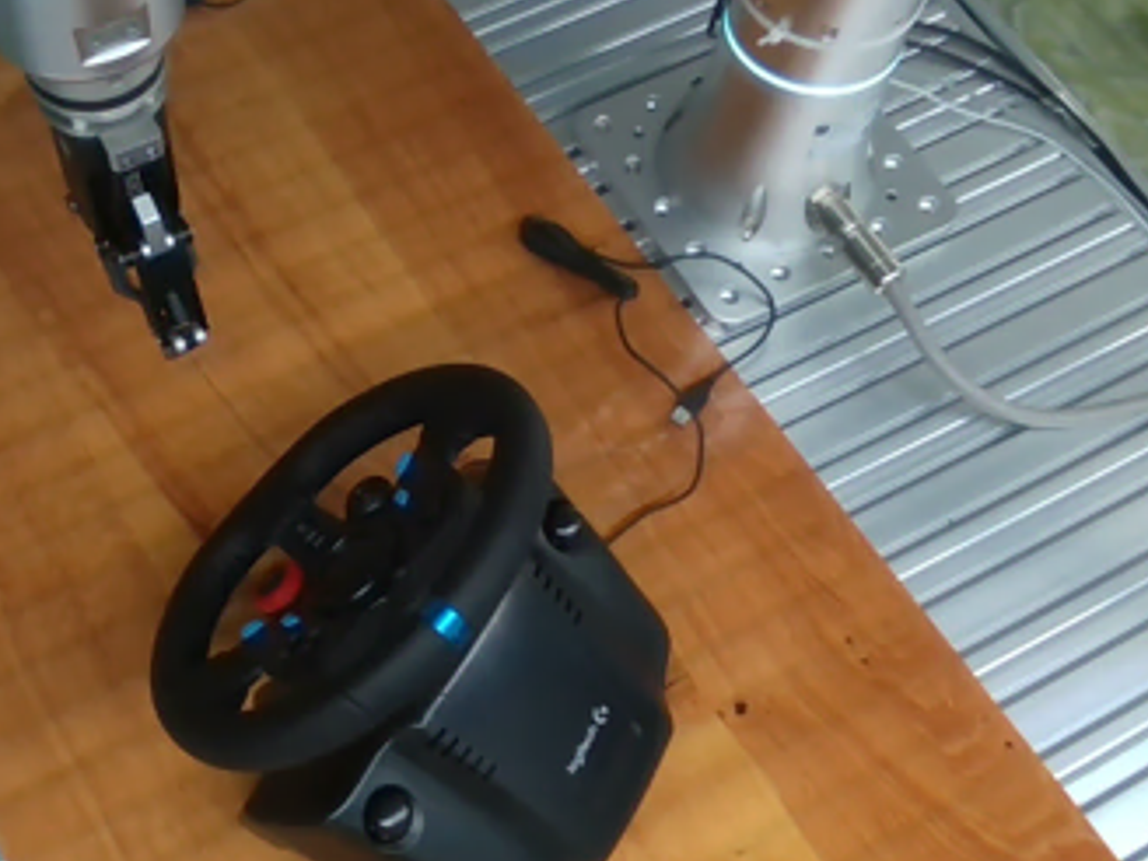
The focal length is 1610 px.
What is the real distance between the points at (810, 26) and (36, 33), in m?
0.54
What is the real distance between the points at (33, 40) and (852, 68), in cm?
57.7
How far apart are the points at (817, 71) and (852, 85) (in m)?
0.03
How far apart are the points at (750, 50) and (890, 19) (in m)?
0.10
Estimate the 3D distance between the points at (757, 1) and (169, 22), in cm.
46.4
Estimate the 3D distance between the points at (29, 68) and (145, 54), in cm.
5.3
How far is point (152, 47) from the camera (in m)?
0.75
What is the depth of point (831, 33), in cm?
103.3
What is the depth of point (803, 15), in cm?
102.9
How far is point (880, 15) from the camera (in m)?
1.02
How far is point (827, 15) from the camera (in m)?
1.02
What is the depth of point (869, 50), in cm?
105.0
